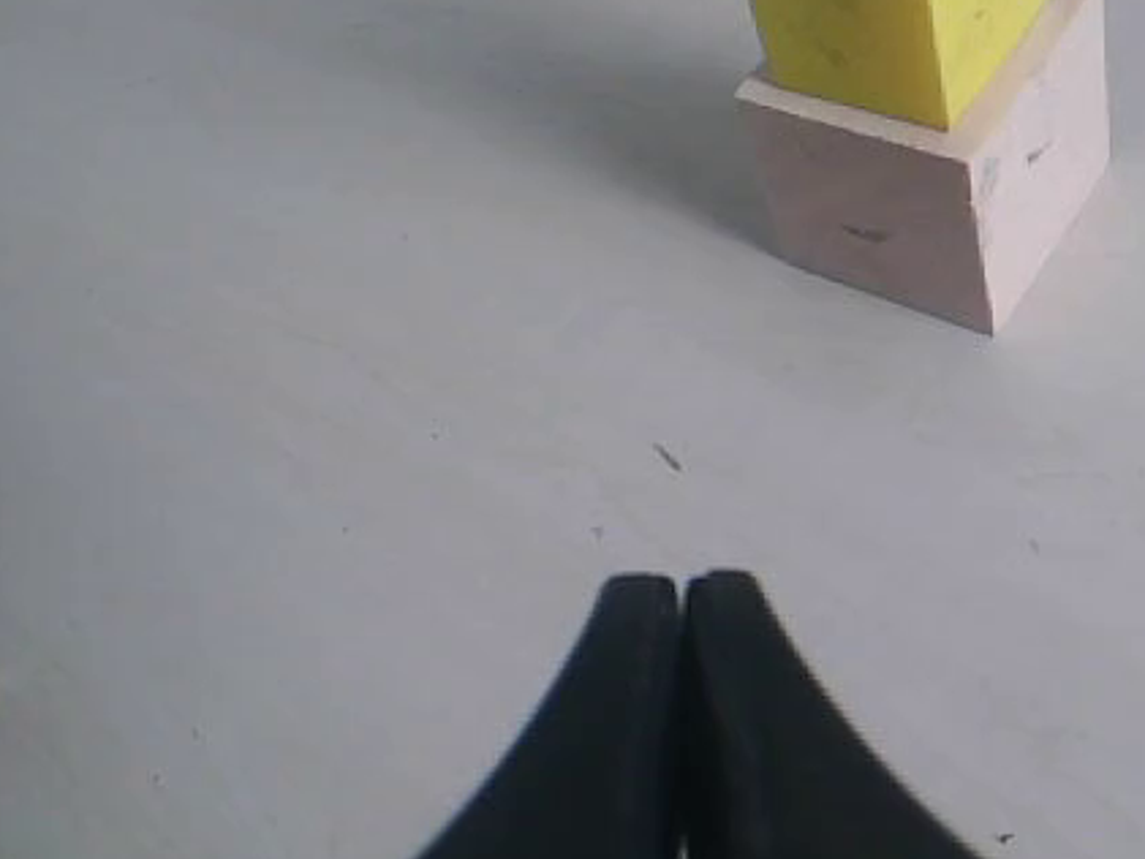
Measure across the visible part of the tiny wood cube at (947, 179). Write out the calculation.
Real size ~ 11.1 cm
Edges: (776, 238), (1108, 124)
Size in pixels = sqrt((1108 - 776)**2 + (238 - 124)**2) = 351 px
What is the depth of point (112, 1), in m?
0.70
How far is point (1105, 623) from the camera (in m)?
0.35
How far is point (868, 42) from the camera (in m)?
0.35
